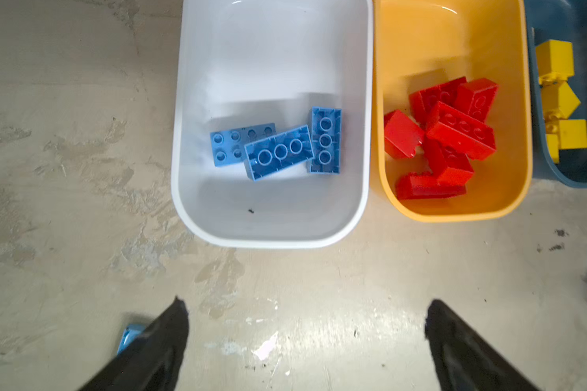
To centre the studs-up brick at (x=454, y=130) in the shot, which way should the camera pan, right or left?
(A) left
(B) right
(B) right
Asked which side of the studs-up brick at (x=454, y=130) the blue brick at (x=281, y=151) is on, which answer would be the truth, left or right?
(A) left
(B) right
(A) left
